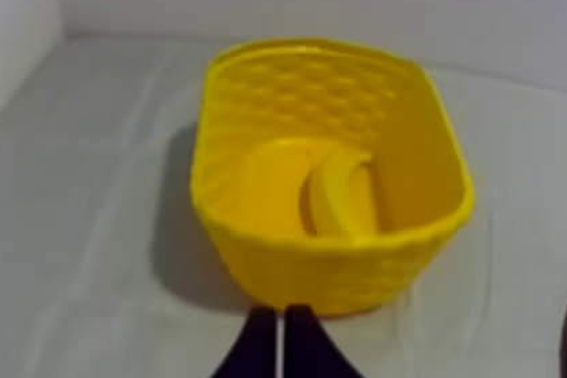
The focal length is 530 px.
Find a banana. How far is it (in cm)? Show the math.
Pixel: (344, 198)
Edges: (310, 196), (371, 191)
Apparent span = sqrt((371 - 310)**2 + (196 - 191)**2) = 61 px
Real span ~ 5.9 cm
Depth = focal length * real span / apparent span = 530 * 5.9 / 61 = 51.3 cm
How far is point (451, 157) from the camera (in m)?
0.375
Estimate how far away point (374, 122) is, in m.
0.492
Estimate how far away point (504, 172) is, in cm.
53.0
